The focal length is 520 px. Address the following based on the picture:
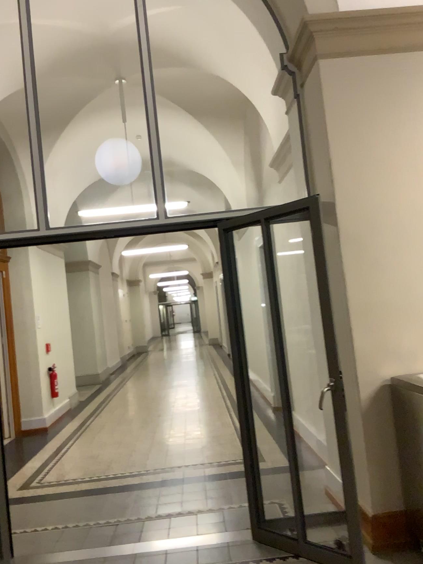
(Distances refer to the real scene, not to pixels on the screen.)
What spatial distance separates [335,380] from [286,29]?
7.93ft

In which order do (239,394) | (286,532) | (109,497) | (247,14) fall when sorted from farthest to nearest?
(109,497) → (247,14) → (239,394) → (286,532)

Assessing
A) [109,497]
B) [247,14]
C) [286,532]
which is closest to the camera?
[286,532]

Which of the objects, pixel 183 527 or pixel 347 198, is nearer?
pixel 347 198

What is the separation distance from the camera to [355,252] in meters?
3.23

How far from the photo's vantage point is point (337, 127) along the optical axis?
327 centimetres

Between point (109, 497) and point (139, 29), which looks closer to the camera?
point (139, 29)

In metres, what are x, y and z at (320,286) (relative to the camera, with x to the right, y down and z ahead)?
(0.61, 0.03, 2.93)

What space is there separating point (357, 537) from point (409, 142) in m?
2.36

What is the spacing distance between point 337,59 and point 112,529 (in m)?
3.55

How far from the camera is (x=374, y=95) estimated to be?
10.8 feet

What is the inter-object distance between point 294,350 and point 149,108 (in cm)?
214

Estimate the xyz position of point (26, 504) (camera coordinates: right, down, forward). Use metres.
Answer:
(-1.54, 1.86, 4.36)

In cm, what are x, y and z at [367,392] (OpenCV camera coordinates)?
(94, 67, 319)

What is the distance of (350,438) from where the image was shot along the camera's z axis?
3.19m

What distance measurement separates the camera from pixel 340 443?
115 inches

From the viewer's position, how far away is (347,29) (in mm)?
3267

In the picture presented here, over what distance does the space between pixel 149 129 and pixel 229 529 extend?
9.27 ft

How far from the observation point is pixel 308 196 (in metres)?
3.05

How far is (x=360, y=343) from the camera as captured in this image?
320cm

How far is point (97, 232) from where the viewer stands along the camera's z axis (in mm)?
3664

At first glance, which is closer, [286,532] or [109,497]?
[286,532]

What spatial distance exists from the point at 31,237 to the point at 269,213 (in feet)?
5.50
